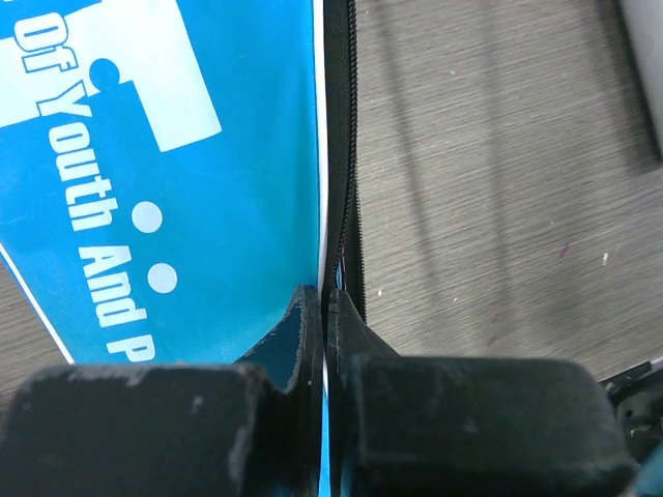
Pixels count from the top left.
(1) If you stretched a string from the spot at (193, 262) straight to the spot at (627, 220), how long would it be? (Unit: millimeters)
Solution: They're about 267 mm apart.
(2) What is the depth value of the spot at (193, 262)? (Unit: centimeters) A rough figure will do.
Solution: 18 cm or so.
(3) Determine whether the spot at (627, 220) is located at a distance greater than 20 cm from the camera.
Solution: Yes
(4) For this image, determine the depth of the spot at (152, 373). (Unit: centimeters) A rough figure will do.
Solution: Estimated at 3 cm.
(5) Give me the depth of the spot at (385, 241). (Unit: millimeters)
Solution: It's 223 mm away.
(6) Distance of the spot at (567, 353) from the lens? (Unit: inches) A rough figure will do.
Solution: The spot at (567, 353) sits about 11 in away.
